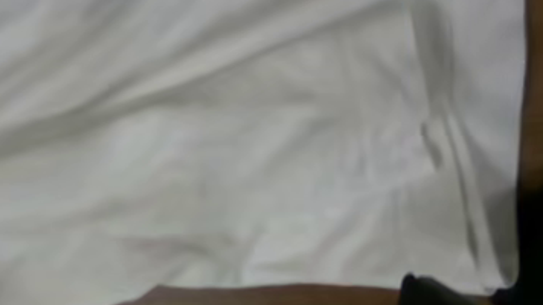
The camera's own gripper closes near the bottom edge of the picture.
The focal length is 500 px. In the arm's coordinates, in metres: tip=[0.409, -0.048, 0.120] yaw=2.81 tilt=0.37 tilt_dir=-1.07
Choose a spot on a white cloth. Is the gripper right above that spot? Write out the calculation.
White cloth: at (102, 80)
Going straight down, the gripper lands at: (285, 144)
Gap right in the image ≈ -0.089 m
Gap up in the image ≈ 0.025 m
Image right, in the arm's axes = (cos(yaw), sin(yaw)) = (cos(2.81), sin(2.81)) = (-0.946, 0.326)
Image up, in the arm's axes = (-sin(yaw), cos(yaw)) = (-0.326, -0.946)
Move = gap right × image right + gap up × image up = -0.089 × (-0.946, 0.326) + 0.025 × (-0.326, -0.946) = (0.076, -0.053) m
Target = tip + move = (0.409, -0.048) + (0.076, -0.053) = (0.485, -0.101) m
Length of the move = √(0.076² + (-0.053)²) = 0.093 m
Lined up (within 0.02 m)? 0.093 ≥ 0.02, so no
